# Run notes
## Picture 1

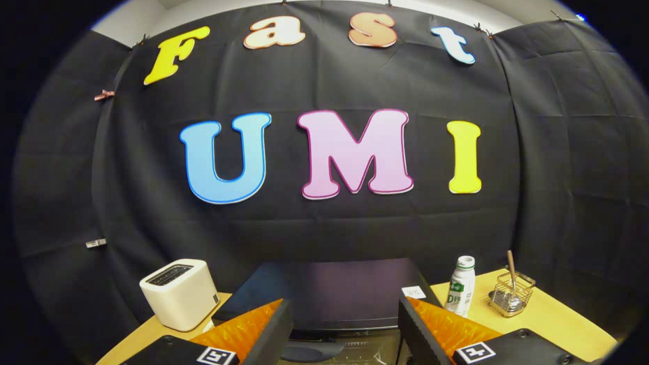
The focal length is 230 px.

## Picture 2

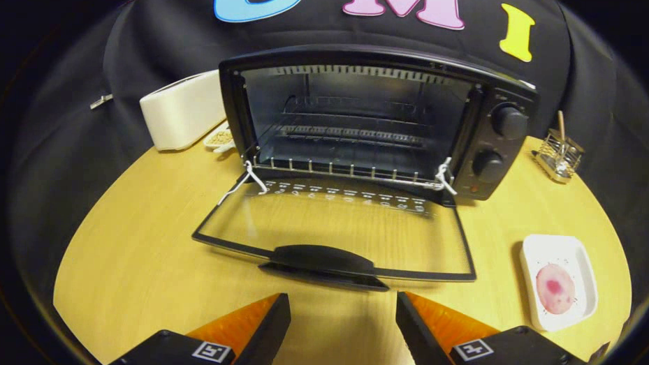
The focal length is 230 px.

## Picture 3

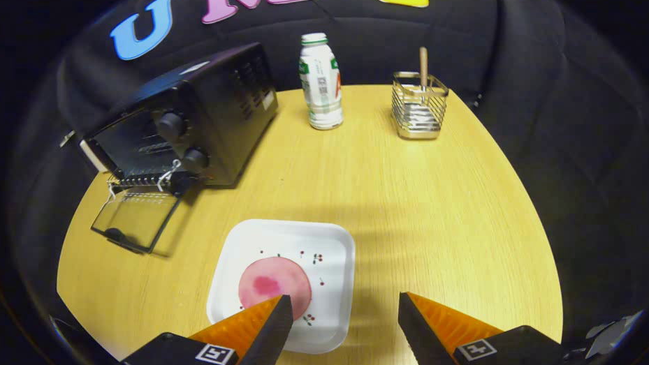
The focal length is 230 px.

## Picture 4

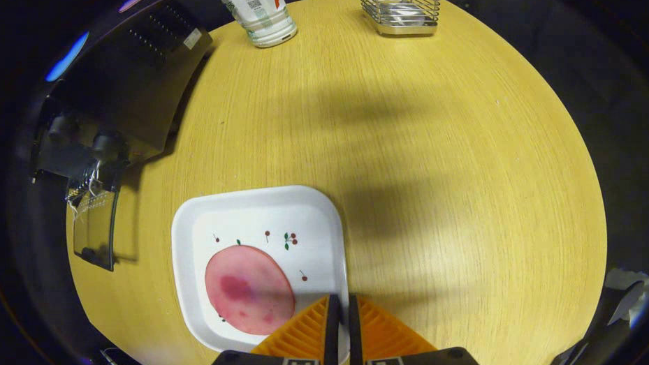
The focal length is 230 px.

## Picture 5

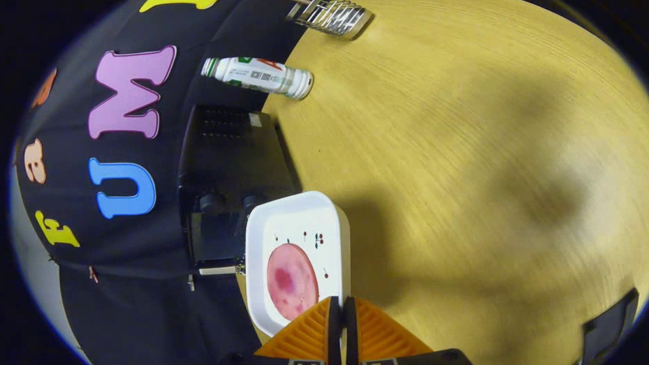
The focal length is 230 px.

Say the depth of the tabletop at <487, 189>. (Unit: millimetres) Approximately 144 mm.
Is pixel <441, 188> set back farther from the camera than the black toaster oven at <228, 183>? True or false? False.
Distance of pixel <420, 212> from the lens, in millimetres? Approximately 197 mm.
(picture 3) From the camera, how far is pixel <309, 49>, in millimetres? Approximately 297 mm.
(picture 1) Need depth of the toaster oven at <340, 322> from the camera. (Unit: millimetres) Approximately 235 mm.
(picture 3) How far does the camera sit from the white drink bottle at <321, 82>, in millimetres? Approximately 339 mm.
